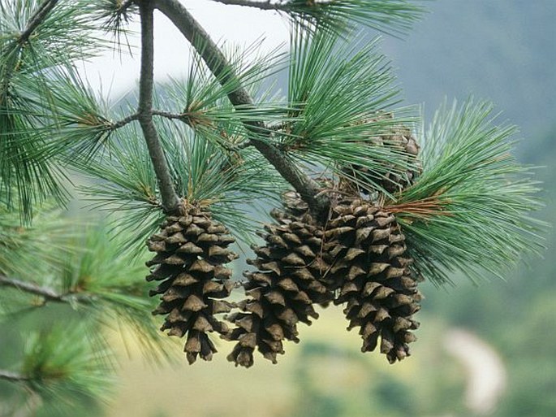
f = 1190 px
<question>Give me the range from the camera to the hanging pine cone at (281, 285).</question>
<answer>96.9cm.</answer>
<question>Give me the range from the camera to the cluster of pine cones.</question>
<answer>97.1cm.</answer>
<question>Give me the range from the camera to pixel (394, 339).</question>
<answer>97.3cm.</answer>
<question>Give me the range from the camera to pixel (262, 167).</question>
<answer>105.5cm.</answer>
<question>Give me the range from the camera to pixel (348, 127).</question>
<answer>95.7cm.</answer>
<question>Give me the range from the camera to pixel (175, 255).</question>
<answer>95.4cm.</answer>
